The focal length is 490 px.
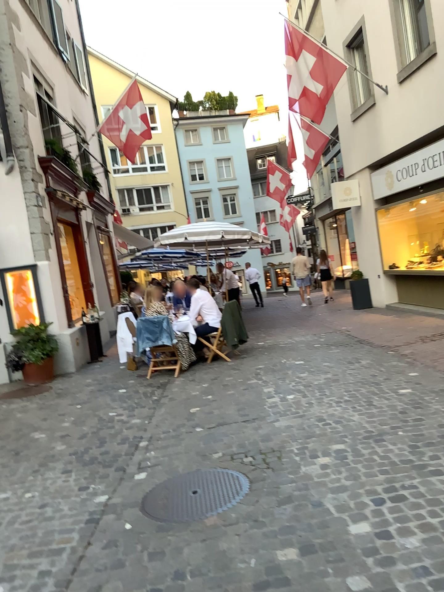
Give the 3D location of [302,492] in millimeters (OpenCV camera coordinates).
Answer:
(498, 1232, 2990)

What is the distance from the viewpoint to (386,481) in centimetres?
296

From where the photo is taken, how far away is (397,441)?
3516mm

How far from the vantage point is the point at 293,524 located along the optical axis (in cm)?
265

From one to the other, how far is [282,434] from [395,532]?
5.34ft

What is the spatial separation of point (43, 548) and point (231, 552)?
1120 mm

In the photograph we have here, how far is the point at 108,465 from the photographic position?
3951mm

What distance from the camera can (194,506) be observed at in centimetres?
305

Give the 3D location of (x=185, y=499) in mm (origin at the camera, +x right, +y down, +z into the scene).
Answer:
(-230, 1344, 3154)

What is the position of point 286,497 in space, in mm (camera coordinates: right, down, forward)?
(397, 1253, 2973)

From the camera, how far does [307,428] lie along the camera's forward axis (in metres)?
4.06

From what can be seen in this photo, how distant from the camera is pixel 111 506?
3240mm

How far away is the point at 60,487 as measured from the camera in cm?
359

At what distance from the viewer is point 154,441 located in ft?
14.4
